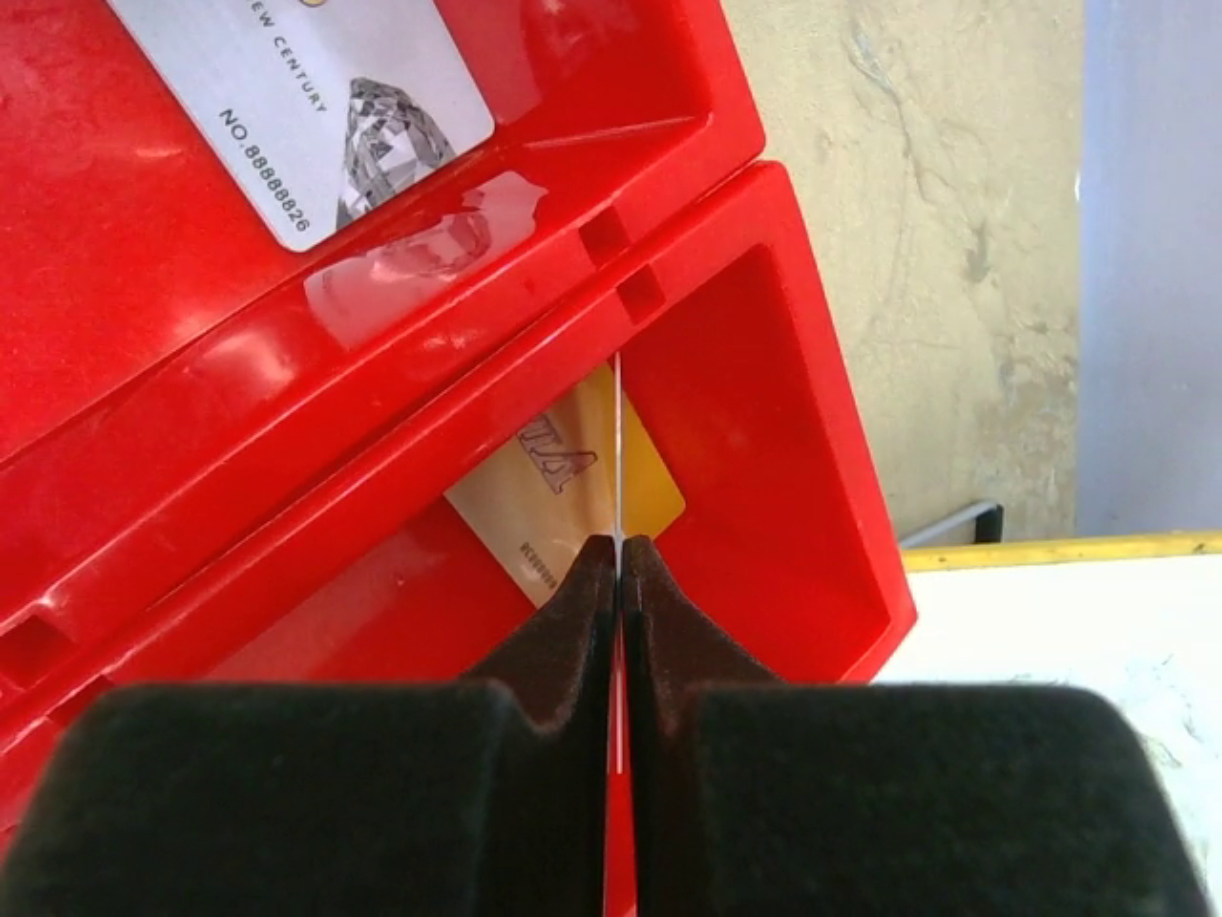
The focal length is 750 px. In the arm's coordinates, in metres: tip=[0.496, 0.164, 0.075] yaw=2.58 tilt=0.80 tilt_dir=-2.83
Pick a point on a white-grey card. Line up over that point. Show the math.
White-grey card: at (327, 98)
Where the gripper would land: (512, 483)
Offset right in the picture ≈ -0.035 m
Offset up in the picture ≈ 0.086 m
Picture right, in the arm's axes = (cos(yaw), sin(yaw)) = (cos(2.58), sin(2.58)) = (-0.846, 0.533)
Picture up, in the arm's axes = (-sin(yaw), cos(yaw)) = (-0.533, -0.846)
Move = offset right × picture right + offset up × picture up = -0.035 × (-0.846, 0.533) + 0.086 × (-0.533, -0.846) = (-0.016, -0.091) m
Goal = tip + move = (0.496, 0.164) + (-0.016, -0.091) = (0.480, 0.073) m
Distance to move = √((-0.016)² + (-0.091)²) = 0.092 m
Lined up before moving (within 0.02 m)? 0.092 ≥ 0.02, so no
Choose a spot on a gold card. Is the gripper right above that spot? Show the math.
Gold card: at (575, 478)
Where the gripper would land: (512, 483)
Offset right in the picture ≈ 0.017 m
Offset up in the picture ≈ -0.001 m
Picture right, in the arm's axes = (cos(yaw), sin(yaw)) = (cos(2.58), sin(2.58)) = (-0.846, 0.533)
Picture up, in the arm's axes = (-sin(yaw), cos(yaw)) = (-0.533, -0.846)
Move = offset right × picture right + offset up × picture up = 0.017 × (-0.846, 0.533) + (-0.001) × (-0.533, -0.846) = (-0.014, 0.010) m
Goal = tip + move = (0.496, 0.164) + (-0.014, 0.010) = (0.482, 0.174) m
Distance to move = √((-0.014)² + 0.010²) = 0.017 m
Lined up (within 0.02 m)? 0.017 < 0.02, so yes
